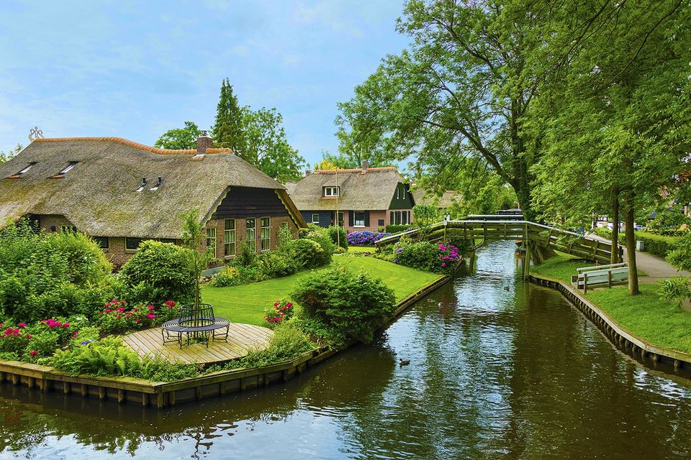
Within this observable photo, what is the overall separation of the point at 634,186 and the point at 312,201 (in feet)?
127

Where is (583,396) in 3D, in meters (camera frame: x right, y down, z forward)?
(5.81, 4.07, 11.34)

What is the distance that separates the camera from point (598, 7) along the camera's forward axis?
13.9 metres

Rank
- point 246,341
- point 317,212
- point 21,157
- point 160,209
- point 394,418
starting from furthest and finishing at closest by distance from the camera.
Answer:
1. point 317,212
2. point 21,157
3. point 160,209
4. point 246,341
5. point 394,418

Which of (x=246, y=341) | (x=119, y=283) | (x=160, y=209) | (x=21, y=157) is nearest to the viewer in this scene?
(x=246, y=341)

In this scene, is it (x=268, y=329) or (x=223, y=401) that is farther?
(x=268, y=329)

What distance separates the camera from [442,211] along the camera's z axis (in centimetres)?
5422

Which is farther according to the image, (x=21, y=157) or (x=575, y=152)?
(x=21, y=157)

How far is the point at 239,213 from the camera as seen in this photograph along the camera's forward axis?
24.8m

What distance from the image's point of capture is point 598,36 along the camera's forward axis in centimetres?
1447

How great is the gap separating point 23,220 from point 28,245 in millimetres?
4894

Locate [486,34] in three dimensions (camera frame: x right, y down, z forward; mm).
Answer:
(8109, -11261, 26781)

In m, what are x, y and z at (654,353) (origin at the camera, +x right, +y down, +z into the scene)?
(8.95, 3.57, 13.45)

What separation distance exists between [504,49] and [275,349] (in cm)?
2128

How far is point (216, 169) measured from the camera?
24.5m

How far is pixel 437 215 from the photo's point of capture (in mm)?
51531

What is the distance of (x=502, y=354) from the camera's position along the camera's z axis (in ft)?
47.5

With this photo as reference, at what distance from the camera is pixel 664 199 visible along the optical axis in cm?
1232

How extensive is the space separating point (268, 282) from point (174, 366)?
36.2 ft

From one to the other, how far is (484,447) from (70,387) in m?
9.38

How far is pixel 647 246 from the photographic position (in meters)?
34.0

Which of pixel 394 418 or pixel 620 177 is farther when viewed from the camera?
pixel 620 177

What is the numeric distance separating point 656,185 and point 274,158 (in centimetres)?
4446
